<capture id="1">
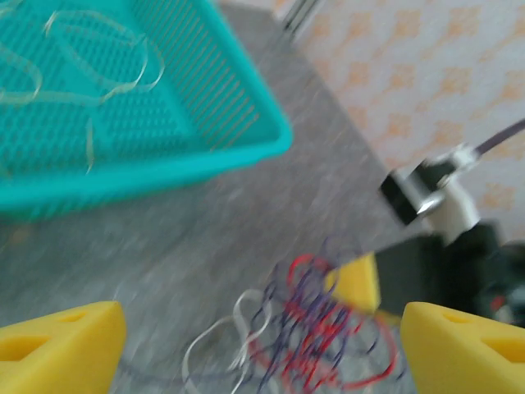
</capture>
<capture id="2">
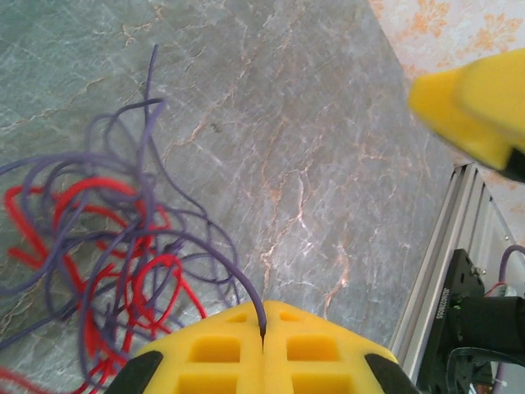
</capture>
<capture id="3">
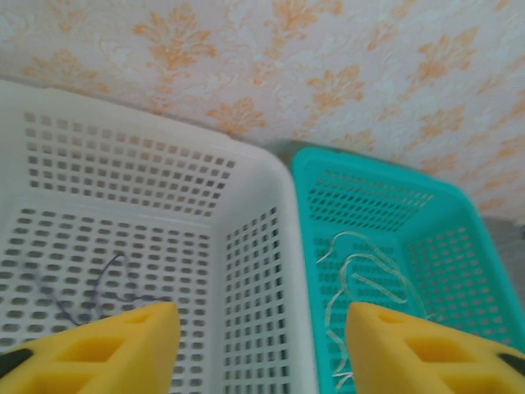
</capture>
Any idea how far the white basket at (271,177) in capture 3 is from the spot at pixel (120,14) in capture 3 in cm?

16.5

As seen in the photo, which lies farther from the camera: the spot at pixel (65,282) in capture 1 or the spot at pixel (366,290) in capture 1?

spot at pixel (65,282) in capture 1

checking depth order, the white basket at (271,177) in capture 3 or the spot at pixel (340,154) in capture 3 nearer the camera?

white basket at (271,177) in capture 3

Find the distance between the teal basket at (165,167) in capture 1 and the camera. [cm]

21.3

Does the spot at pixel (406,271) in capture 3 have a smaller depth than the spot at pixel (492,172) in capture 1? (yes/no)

Yes

